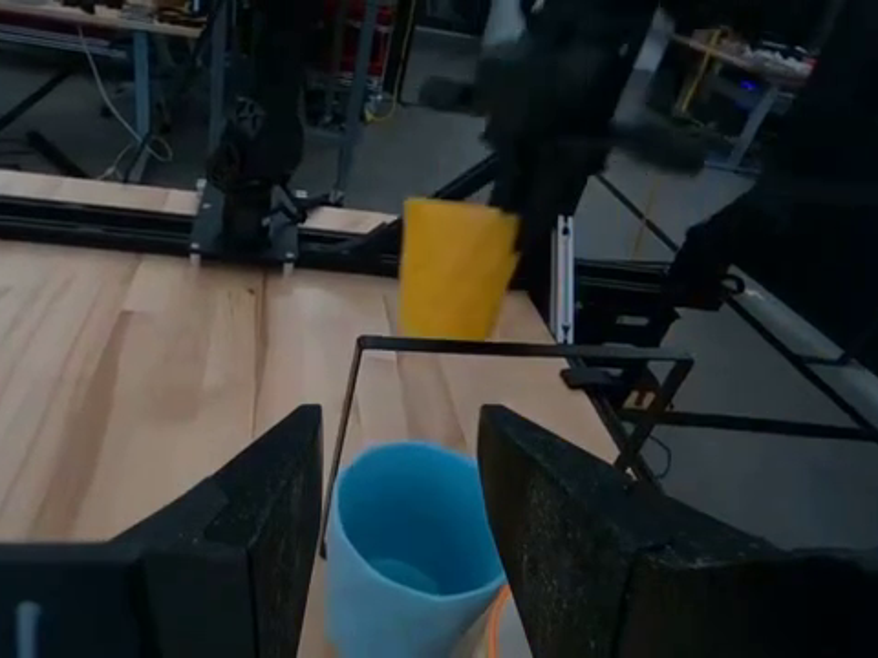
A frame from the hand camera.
In the eye-in-hand camera, the up/down gap between the gripper's aim and the light blue mug at pixel (x=416, y=569) is 7.9 inches down.
The side offset from the fingertips to the light blue mug at pixel (x=416, y=569) works out to 1.0 inches right.
Ignoring sideways offset, the light blue mug at pixel (x=416, y=569) is ahead of the fingertips along the tool axis by 7.6 inches.
